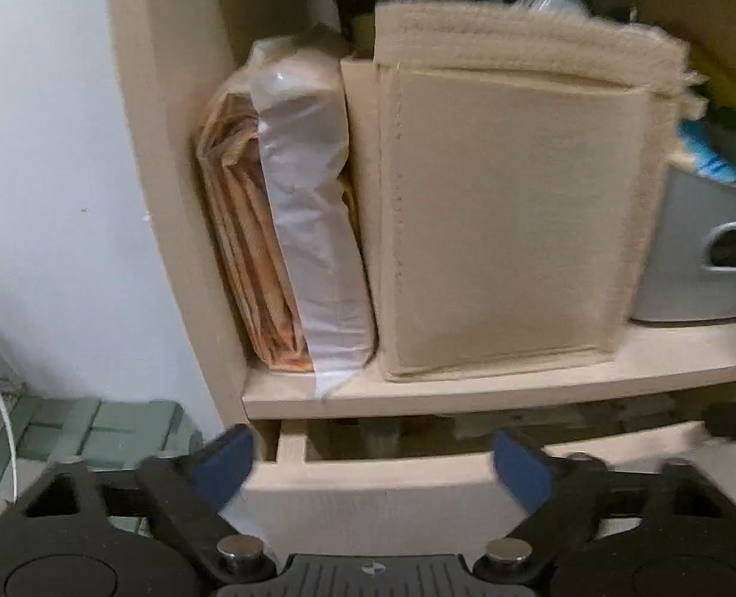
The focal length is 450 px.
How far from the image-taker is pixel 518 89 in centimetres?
14.1

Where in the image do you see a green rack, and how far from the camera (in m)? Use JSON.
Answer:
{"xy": [65, 428], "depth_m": 0.222}

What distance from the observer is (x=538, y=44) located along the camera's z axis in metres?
0.136

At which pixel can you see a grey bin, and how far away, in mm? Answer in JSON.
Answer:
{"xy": [726, 254], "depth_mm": 199}

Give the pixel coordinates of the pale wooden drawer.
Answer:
(365, 500)

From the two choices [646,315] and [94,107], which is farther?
[646,315]

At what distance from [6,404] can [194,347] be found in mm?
178

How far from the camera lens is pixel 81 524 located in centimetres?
5.8

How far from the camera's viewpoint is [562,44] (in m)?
0.136

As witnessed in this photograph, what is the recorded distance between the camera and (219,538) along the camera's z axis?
0.065 meters

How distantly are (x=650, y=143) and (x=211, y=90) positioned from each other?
7.72 inches

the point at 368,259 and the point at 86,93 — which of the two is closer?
the point at 86,93

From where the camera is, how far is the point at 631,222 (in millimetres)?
181

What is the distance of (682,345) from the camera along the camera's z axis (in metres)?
0.234

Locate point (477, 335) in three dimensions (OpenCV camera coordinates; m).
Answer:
(0.052, 0.017, 0.209)

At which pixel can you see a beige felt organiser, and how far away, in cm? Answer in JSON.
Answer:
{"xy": [509, 218], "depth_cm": 17.2}

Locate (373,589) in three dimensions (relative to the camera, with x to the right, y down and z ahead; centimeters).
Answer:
(0.1, 4.0, 5.2)

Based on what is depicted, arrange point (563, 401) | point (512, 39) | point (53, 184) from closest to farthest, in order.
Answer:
point (512, 39) < point (53, 184) < point (563, 401)

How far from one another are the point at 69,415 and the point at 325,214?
0.205 metres

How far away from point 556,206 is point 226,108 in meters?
0.136

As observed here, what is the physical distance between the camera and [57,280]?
7.54 inches
